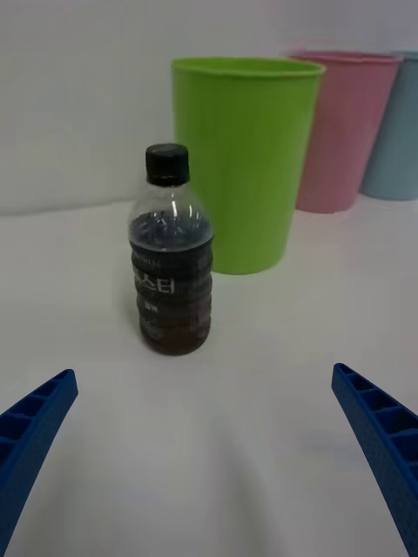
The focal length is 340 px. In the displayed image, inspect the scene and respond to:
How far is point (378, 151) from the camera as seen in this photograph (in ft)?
1.899

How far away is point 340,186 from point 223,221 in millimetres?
269

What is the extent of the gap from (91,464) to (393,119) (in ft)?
2.045

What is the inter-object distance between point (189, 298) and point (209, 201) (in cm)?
13.6

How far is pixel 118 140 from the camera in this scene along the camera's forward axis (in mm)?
538

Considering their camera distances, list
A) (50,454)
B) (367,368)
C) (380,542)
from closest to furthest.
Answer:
(380,542), (50,454), (367,368)

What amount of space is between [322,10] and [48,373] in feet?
2.119

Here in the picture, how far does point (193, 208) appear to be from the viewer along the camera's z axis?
257mm

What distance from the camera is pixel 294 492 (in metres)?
0.217

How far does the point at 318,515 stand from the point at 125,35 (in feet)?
1.888

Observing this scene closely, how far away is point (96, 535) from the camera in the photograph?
0.650ft

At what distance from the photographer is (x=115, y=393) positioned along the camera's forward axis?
0.282 metres

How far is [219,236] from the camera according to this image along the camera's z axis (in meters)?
0.394

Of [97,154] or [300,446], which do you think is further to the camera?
[97,154]

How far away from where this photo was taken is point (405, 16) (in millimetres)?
583

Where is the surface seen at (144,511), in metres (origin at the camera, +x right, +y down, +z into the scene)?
(-0.039, 0.142, 0.208)

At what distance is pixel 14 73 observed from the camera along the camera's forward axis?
450 mm

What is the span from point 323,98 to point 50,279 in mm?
438

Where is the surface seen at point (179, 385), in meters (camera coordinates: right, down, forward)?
(-0.024, 0.089, 0.289)

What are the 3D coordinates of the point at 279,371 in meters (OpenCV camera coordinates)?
(0.064, 0.080, 0.301)

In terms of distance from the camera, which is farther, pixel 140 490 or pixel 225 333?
pixel 225 333

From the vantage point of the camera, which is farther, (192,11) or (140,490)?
(192,11)

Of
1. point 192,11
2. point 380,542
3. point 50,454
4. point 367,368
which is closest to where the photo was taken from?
point 380,542
